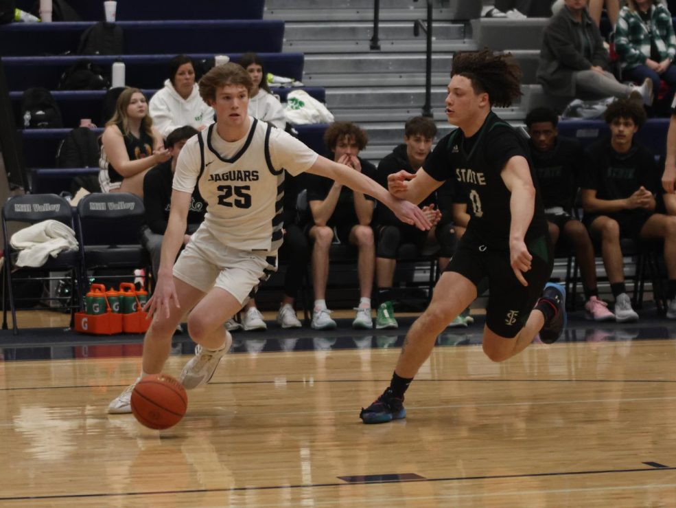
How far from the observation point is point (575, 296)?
19502 mm

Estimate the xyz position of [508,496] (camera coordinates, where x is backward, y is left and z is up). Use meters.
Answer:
(-8.88, -0.63, -0.89)

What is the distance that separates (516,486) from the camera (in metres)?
9.19

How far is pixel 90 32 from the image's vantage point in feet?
74.8

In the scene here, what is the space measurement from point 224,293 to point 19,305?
882 centimetres

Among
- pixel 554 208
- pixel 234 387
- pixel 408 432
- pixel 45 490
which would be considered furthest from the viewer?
pixel 554 208

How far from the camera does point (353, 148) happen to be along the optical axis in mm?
17547

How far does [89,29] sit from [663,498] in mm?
14845

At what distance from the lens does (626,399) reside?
1257 centimetres

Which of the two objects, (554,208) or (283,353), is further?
(554,208)

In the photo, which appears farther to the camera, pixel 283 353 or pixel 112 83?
pixel 112 83

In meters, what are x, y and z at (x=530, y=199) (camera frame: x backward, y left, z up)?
(-10.56, -0.84, 0.24)

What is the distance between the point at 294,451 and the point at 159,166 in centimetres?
735

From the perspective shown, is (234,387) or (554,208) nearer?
(234,387)

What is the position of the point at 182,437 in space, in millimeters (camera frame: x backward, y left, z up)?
(-11007, 708, -837)

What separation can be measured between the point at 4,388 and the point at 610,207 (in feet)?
21.8

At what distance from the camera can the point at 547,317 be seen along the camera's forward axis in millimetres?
12705

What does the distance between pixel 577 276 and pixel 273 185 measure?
8525 millimetres

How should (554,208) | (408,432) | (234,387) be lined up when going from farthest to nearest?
(554,208) → (234,387) → (408,432)

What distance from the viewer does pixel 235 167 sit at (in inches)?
448

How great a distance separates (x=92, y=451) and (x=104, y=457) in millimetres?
223

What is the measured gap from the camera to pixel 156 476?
9562mm

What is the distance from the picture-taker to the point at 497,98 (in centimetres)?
1134
